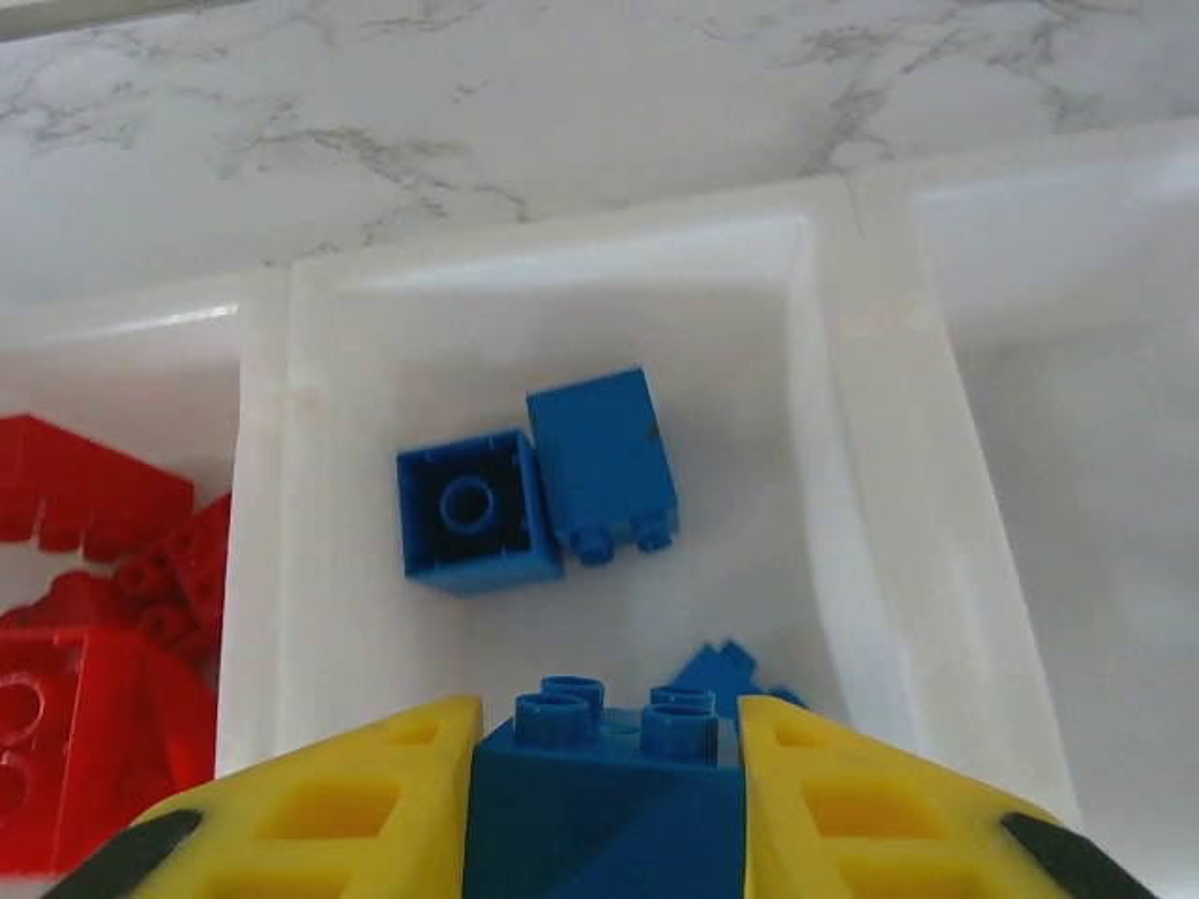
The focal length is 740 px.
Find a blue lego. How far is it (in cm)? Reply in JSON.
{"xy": [606, 469], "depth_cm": 18.4}
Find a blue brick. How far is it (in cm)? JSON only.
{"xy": [596, 804], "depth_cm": 7.9}
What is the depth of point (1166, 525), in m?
0.194
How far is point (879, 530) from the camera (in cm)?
13.1
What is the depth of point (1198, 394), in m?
0.203
